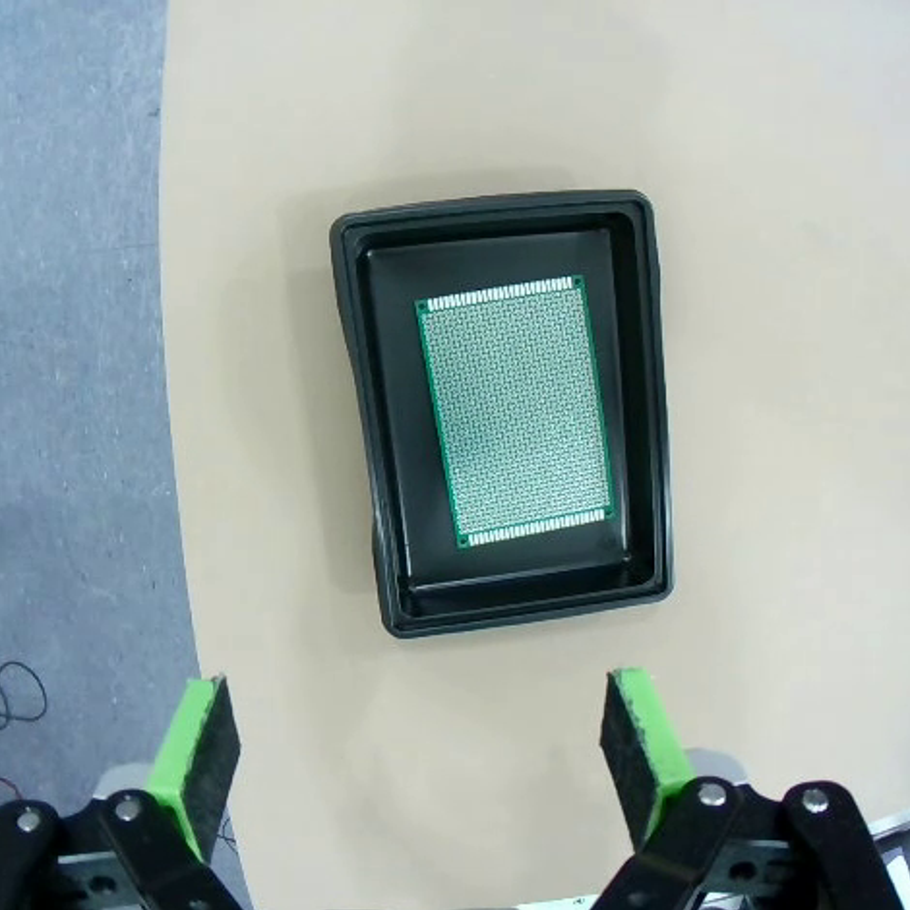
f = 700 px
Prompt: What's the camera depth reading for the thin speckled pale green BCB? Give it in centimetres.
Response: 32.5

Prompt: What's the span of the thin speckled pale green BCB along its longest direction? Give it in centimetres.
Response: 12.0

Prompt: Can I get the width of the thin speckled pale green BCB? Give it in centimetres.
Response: 7.9

